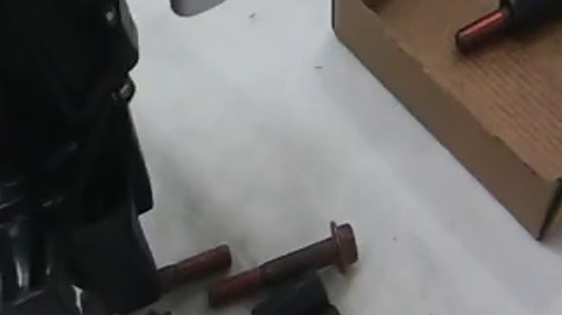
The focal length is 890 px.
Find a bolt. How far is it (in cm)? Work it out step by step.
Location: (337, 251)
Edge pixels: (223, 307), (354, 239)
Apparent span = √((354 - 223)² + (307 - 239)²) = 148 px
Real span ≈ 6.2 cm
Depth = focal length × real span / apparent span = 890 × 6.2 / 148 = 37.3 cm
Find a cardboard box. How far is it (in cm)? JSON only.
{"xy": [534, 111], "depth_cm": 39.5}
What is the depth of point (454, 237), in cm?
37.2
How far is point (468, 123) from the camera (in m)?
0.359
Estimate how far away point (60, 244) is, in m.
0.296
